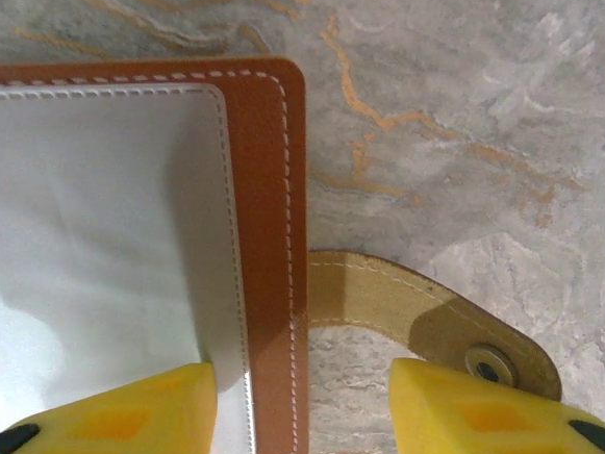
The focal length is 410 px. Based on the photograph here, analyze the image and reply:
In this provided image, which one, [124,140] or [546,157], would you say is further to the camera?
[546,157]

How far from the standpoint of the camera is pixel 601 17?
8.5 centimetres

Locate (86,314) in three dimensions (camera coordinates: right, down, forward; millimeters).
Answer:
(-45, 18, 84)

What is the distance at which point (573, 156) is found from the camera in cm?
9.9

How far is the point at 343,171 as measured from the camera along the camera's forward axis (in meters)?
0.09

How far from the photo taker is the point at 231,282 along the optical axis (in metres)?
0.09

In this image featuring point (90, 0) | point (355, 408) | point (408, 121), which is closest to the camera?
point (90, 0)

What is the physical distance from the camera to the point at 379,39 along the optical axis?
77 millimetres

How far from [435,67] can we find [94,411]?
0.298 feet

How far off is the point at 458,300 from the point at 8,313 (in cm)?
9.3

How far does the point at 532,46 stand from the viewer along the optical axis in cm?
8.4

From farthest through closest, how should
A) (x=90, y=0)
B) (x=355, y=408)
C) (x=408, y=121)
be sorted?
(x=355, y=408), (x=408, y=121), (x=90, y=0)

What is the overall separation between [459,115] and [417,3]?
0.97 inches

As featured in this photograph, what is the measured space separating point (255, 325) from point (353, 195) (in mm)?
36

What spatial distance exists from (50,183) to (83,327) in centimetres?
3.2

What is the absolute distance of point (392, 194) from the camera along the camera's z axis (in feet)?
0.30

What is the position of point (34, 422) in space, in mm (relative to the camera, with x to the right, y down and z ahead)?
(-44, 32, 66)

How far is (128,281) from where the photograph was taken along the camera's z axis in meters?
0.08

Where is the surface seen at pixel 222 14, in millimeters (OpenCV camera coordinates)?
(-14, -37, 70)

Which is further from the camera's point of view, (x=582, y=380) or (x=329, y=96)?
(x=582, y=380)

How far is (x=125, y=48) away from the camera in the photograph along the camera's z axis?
68 millimetres

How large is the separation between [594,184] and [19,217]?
0.428 ft

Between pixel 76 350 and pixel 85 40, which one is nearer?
pixel 85 40
